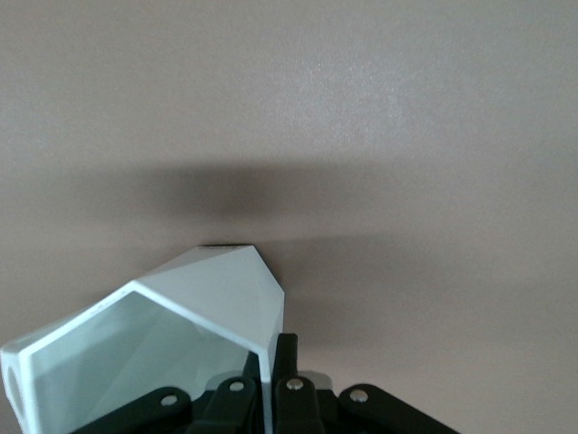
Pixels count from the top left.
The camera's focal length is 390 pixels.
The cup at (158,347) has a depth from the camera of 180 mm.
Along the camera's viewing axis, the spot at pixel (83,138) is 206 mm out.
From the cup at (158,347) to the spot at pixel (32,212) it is 110 mm.
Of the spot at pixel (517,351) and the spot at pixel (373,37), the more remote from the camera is the spot at pixel (517,351).
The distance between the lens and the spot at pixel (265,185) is 205 mm.
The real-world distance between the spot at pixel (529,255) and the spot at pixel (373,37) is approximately 142 mm.
